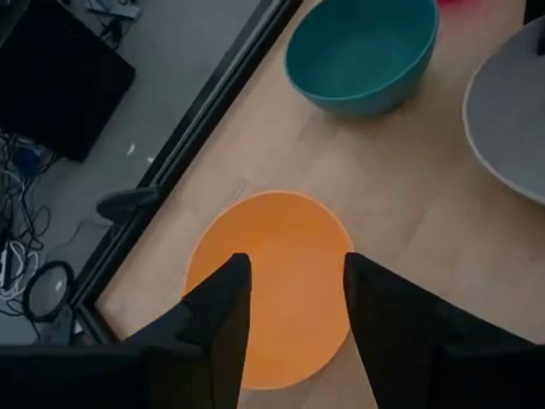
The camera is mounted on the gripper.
1. distance camera point column 132, row 181
A: 3481 mm B: 916 mm C: 1786 mm D: 6784 mm
C
2. How far away from the viewer does the orange bowl near column 270, row 289 sit?
A: 260 mm B: 826 mm C: 562 mm D: 382 mm
D
3. Estimate the distance between the camera and point column 436, row 156.
A: 867 mm B: 357 mm C: 557 mm
B
4. Find the real distance, not the image one, between point column 132, row 181 and the orange bowl near column 270, row 289.
A: 3425 mm B: 1574 mm
B
5. is point column 262, row 231 more distant from the lens than point column 168, row 60
A: Yes B: No
B
